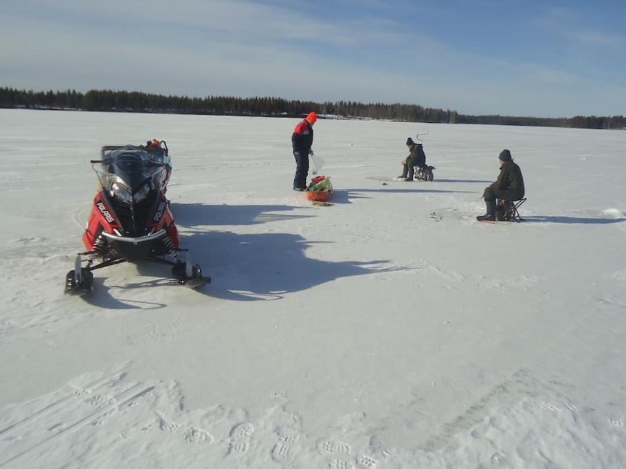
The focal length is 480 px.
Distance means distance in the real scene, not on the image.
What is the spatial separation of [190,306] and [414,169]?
363 inches

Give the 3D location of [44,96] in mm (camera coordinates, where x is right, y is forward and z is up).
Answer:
(-38221, 68716, 19676)

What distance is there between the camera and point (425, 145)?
1019 inches

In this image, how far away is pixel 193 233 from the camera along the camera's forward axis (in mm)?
6832

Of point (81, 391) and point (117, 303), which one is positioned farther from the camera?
point (117, 303)

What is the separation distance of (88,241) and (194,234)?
178 centimetres

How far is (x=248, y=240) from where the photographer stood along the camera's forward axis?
21.4 ft

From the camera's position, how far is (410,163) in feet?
39.9

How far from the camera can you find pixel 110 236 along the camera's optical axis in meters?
4.60

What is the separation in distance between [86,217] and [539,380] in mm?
6629

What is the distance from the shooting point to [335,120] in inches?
2359

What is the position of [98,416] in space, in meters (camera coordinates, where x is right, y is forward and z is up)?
(-1.25, 2.82, -1.06)

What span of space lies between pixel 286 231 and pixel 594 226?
17.5 feet

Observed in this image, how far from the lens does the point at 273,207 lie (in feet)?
28.5

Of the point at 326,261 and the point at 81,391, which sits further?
the point at 326,261

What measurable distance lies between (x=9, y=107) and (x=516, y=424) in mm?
73478

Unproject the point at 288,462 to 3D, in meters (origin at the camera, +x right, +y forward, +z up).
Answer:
(-0.13, 2.51, -1.19)

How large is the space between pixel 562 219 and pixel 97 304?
7.75 m

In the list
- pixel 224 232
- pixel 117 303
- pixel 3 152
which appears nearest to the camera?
pixel 117 303

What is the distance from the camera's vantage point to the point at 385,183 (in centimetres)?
1178

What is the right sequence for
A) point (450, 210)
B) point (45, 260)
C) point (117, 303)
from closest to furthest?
point (117, 303)
point (45, 260)
point (450, 210)

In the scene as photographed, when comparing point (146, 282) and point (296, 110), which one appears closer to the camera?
point (146, 282)

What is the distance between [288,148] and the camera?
2002cm
